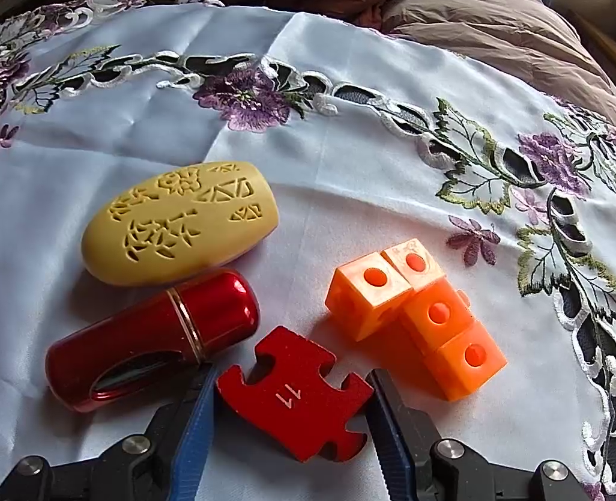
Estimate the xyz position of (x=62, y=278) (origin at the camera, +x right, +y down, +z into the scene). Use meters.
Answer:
(-0.098, 0.009, 0.124)

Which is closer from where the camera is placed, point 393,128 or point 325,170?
point 325,170

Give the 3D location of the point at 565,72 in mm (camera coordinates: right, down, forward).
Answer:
(311, -220, 327)

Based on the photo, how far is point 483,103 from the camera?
0.236m

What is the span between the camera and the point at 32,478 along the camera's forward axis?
0.052 meters

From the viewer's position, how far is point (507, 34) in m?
0.353

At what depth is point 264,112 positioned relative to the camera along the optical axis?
0.192 m

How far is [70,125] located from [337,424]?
0.201 meters

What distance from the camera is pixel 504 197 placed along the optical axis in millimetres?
183

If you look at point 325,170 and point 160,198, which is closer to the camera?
point 160,198

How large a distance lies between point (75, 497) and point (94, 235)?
86 millimetres

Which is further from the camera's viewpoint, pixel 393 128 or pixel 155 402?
pixel 393 128

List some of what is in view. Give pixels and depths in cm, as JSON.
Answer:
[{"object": "white embroidered cloth", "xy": [175, 111], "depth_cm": 18.4}, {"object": "red metal cylinder", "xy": [151, 340], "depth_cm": 9.7}, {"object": "yellow carved case", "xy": [181, 219], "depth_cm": 11.8}]

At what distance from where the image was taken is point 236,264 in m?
0.140

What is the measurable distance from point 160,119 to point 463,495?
8.02 inches

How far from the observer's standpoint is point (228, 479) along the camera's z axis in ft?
0.320

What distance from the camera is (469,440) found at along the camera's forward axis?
0.114 meters

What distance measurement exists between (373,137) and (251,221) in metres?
0.098
